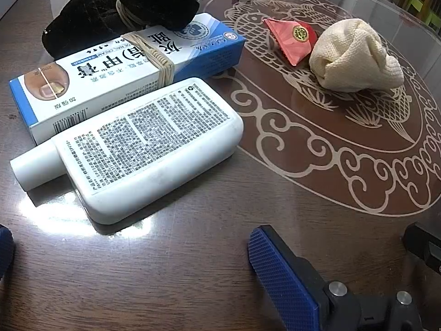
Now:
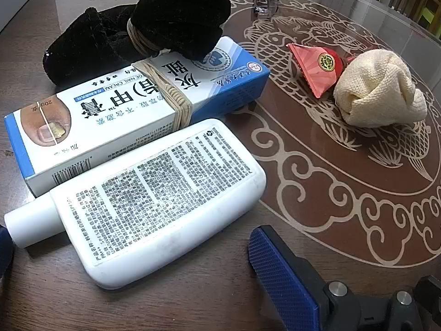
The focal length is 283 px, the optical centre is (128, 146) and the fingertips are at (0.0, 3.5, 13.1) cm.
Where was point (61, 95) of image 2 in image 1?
[60, 61]
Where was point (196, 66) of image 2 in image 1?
[178, 35]
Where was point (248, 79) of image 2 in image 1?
[224, 46]
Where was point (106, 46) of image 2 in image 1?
[98, 20]
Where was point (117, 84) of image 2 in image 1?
[108, 51]
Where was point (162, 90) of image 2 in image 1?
[147, 54]
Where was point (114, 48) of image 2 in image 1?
[105, 22]
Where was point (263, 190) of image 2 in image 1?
[242, 134]
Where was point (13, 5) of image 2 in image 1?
out of view
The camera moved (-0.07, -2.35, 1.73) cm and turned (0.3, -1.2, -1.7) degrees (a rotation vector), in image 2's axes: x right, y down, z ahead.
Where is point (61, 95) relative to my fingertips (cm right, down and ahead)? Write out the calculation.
Match in image 1: (60, 61)
Lens distortion: too large to triangulate
Depth by eye ≈ 14.0 cm
Right of the camera = (x − centre x) × depth / focal length = (61 − 128) × 14.0 / 283 = -3.3 cm
Down from the camera = (y − centre y) × depth / focal length = (95 − 146) × 14.0 / 283 = -2.5 cm
From the fingertips = (right, down, depth) − fingertips = (-3.3, -2.5, 14.0) − (0.0, 3.5, 13.1) = (-3.3, -6.0, 0.9) cm
Is that point where the fingertips would close? no
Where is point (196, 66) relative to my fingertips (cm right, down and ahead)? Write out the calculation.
Match in image 1: (178, 35)
Lens distortion: too large to triangulate
Depth by eye ≈ 15.1 cm
Right of the camera ≈ 3.9 cm
Down from the camera ≈ -4.5 cm
From the fingertips = (right, down, depth) − fingertips = (3.9, -4.5, 15.1) − (0.0, 3.5, 13.1) = (3.9, -8.0, 2.0) cm
Is that point where the fingertips would close? no
